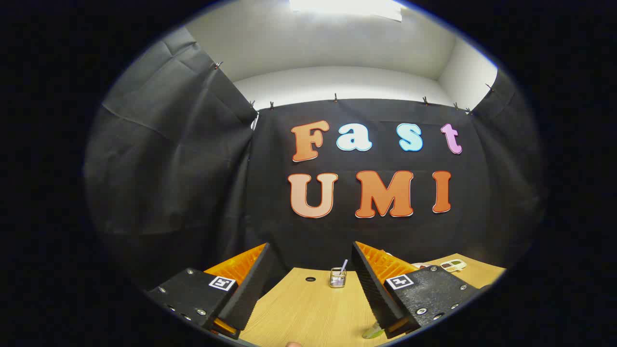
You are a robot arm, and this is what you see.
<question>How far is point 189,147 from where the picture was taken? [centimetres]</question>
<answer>56.2</answer>
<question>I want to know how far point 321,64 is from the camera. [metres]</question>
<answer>1.513</answer>
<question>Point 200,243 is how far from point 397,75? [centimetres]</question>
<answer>255.0</answer>
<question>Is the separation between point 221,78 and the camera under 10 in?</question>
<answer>no</answer>
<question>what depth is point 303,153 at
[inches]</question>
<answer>39.6</answer>
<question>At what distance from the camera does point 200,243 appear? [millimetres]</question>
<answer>576</answer>
